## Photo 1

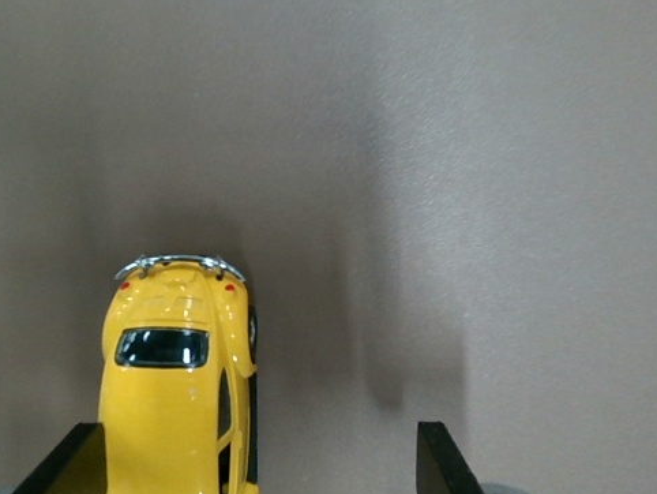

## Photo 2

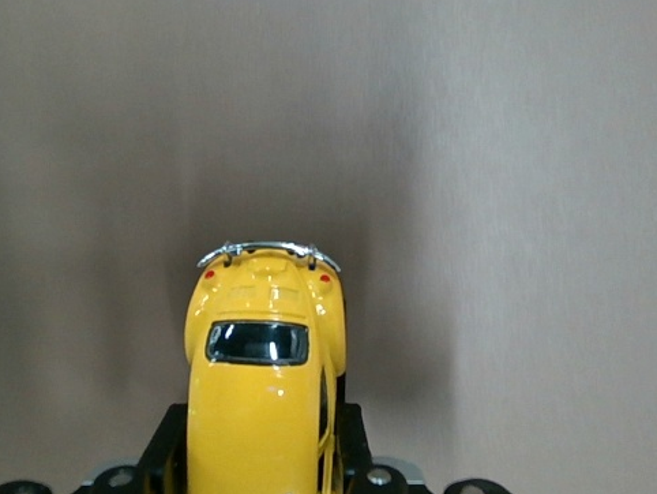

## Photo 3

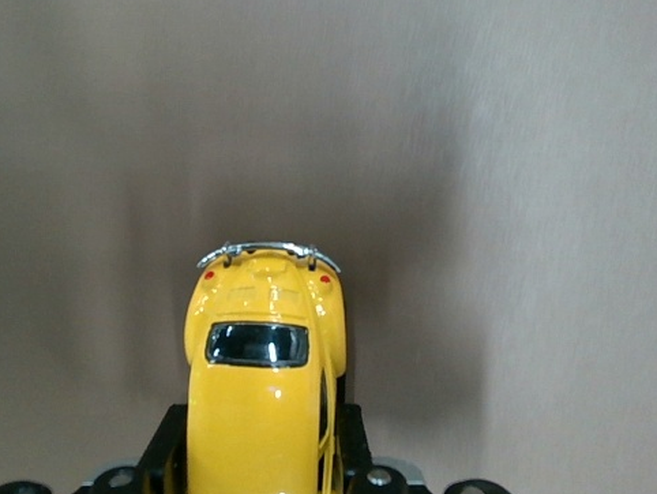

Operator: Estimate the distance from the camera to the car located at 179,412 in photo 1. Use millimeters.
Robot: Roughly 145 millimeters
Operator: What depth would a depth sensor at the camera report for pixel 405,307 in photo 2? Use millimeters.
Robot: Roughly 171 millimeters
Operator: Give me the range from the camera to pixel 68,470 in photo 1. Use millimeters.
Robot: Roughly 125 millimeters
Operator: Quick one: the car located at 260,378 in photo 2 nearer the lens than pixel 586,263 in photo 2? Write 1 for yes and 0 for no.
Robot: 1
